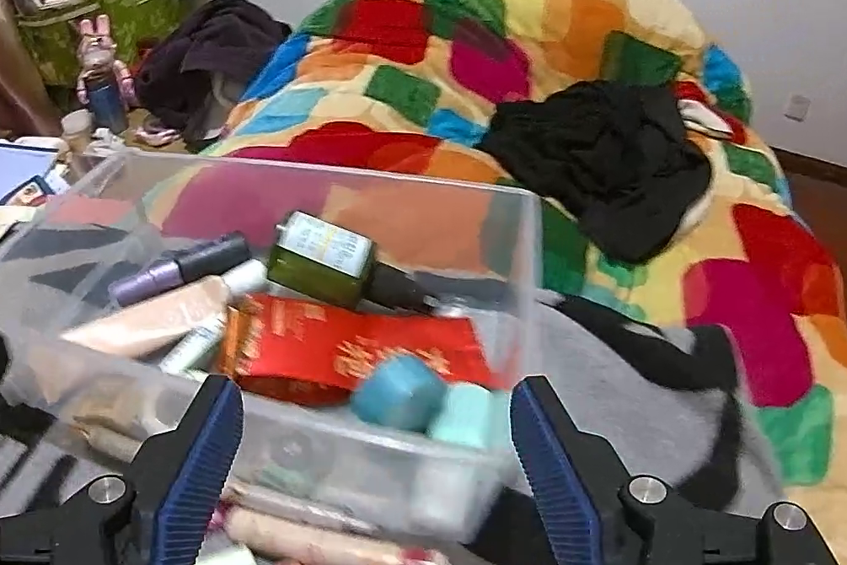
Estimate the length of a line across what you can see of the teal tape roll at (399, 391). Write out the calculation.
Actual size ≈ 3.4 cm
Edges: (368, 374), (435, 419)
Apparent size = √((435 − 368)² + (419 − 374)²) = 81 px
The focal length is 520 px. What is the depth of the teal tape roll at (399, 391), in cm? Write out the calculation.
Depth = focal length × actual size / apparent size = 520 × 3.4 / 81 = 21.8 cm
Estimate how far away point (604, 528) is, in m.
0.066
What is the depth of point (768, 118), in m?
1.443
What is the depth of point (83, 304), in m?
0.286
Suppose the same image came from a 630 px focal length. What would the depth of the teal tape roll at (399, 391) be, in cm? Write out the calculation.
Depth = focal length × actual size / apparent size = 630 × 3.4 / 81 = 26.4 cm
